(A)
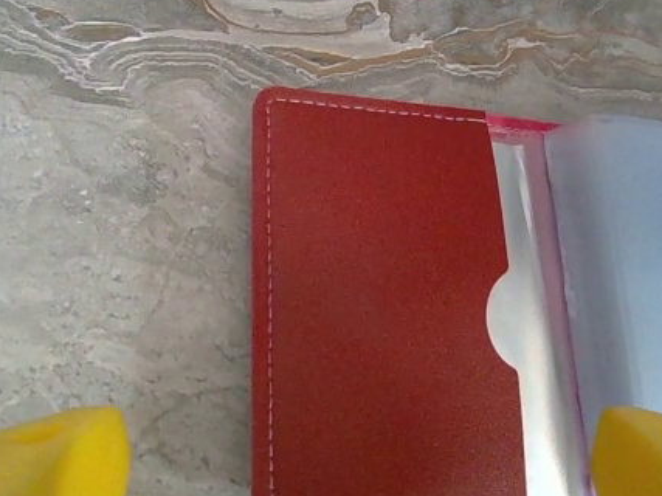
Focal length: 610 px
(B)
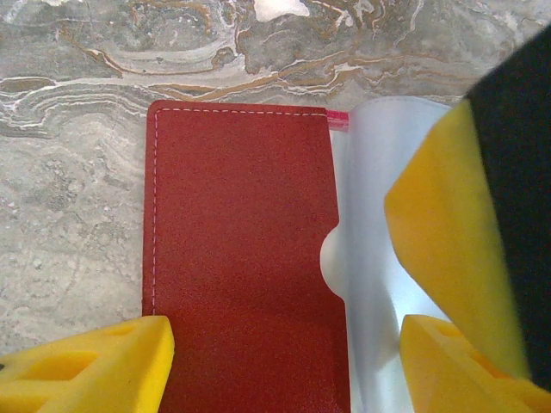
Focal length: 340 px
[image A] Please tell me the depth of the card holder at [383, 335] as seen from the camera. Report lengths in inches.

The camera is 5.1 in from the card holder at [383, 335].

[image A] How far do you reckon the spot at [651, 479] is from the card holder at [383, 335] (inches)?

Roughly 2.4 in.

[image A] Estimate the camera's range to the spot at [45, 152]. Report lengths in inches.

The spot at [45, 152] sits about 5.4 in away.

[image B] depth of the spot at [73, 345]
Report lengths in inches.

2.8 in, roughly.

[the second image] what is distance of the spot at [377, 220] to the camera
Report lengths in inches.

Close to 4.2 in.

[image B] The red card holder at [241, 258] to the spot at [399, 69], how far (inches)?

Approximately 3.8 in.

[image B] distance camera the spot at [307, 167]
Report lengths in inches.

4.4 in, roughly.

